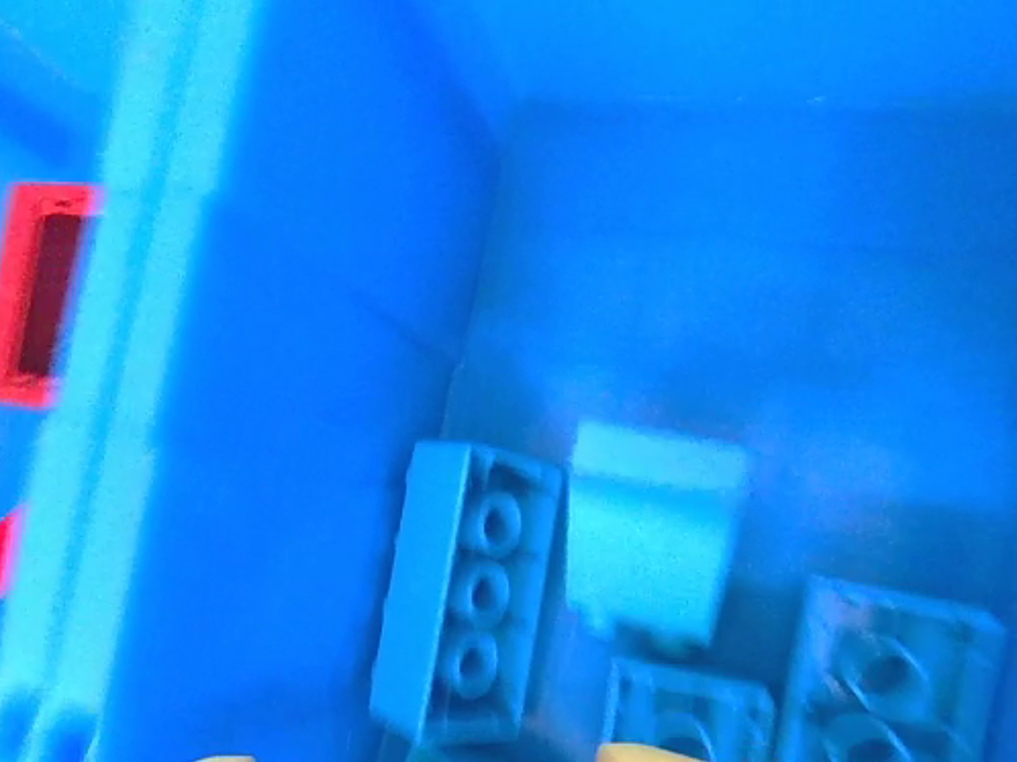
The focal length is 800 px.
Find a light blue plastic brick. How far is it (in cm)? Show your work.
Position in the image: (476, 536)
Edges: (439, 742), (490, 451)
Size in pixels = √((490 − 439)² + (742 − 451)²) = 295 px
Real size ≈ 6.7 cm
Depth = focal length × real size ÷ size in pixels = 800 × 6.7 ÷ 295 = 18.2 cm
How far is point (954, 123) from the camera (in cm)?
17.6
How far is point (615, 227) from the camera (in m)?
0.202
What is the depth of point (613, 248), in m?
0.202
